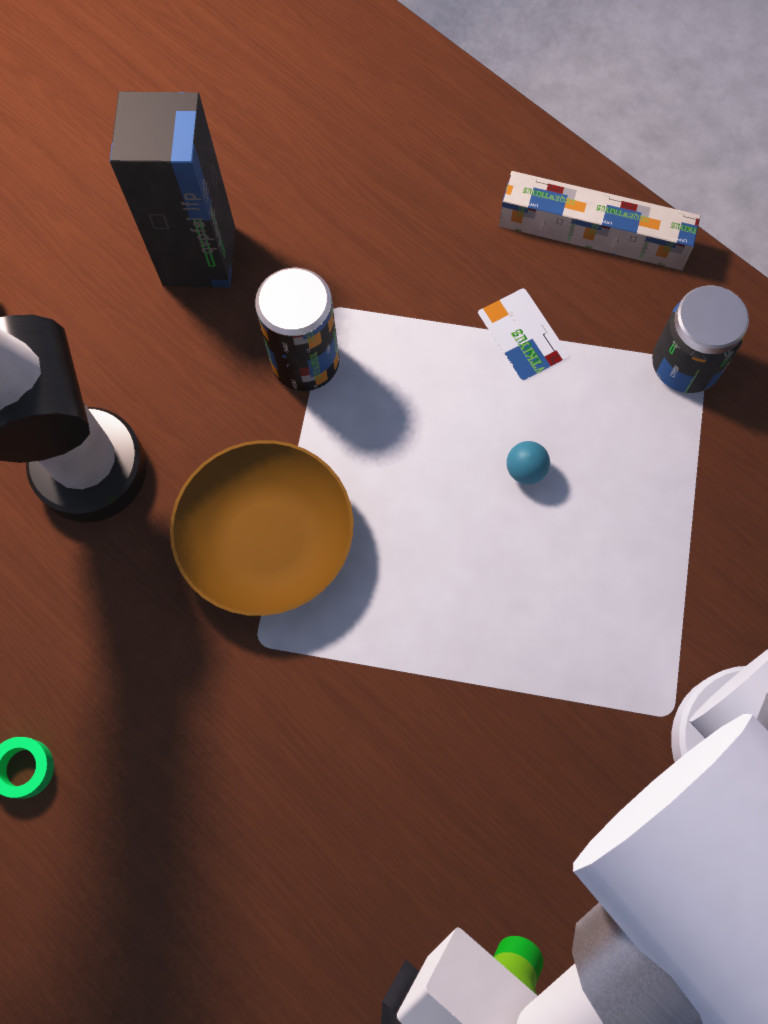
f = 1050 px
Depth estimate for the box at column 598, row 220, please. Use cm. Number only.

100.7

Tell me the distance from the viewpoint to pixel column 547, row 594. Use cm. Number only.

93.9

how far the can at column 298, row 328 from the ball at column 528, row 462
Use cm. Number only.

23.6

From this vantage point, how far off is the bowl at column 261, row 527? Use cm. Number only.

95.9

Pixel column 10, row 338 or the can at column 298, row 328, farther from camera?

can at column 298, row 328

What's the camera's distance to the ball at column 528, row 462? Use cm. Number only.

93.7

